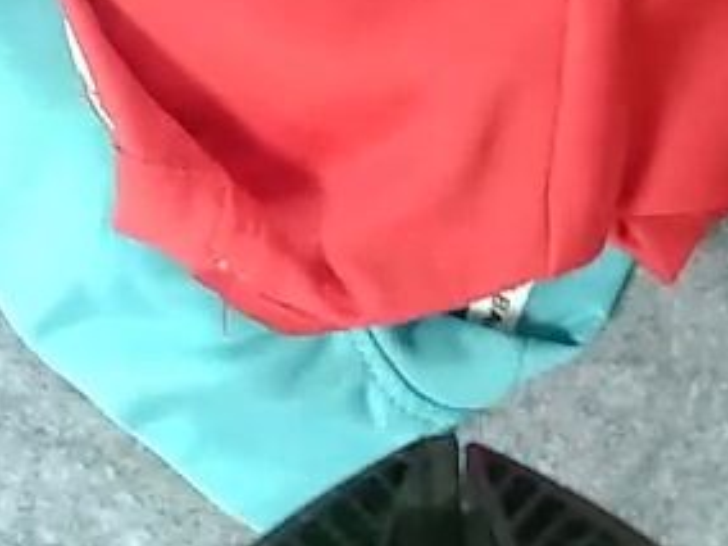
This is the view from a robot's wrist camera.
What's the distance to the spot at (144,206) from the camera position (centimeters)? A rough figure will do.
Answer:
17
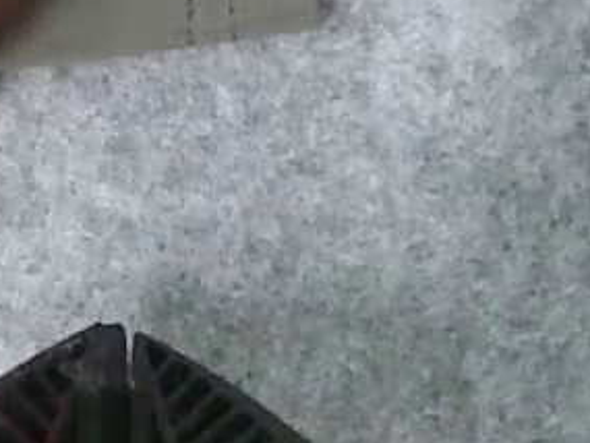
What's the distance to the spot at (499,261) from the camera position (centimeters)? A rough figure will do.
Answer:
14
